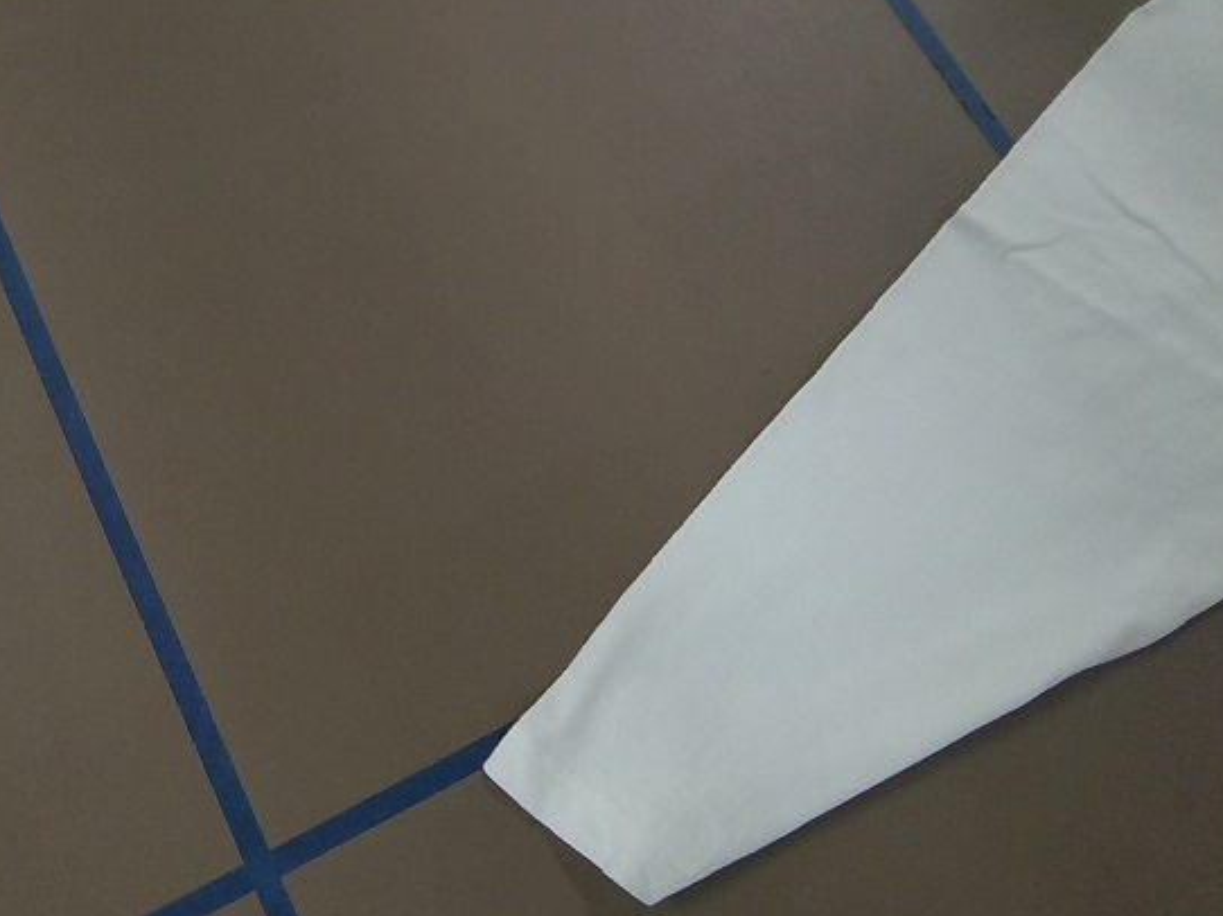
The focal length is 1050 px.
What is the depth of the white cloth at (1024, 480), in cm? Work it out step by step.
Real size ≈ 16.4 cm
Edges: (855, 331), (1183, 621)
Apparent size = √((1183 - 855)² + (621 - 331)²) = 438 px
Distance = focal length × real size / apparent size = 1050 × 16.4 / 438 = 39.3 cm
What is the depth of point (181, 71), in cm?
46.4
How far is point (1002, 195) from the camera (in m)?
0.44
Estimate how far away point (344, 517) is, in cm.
41.1
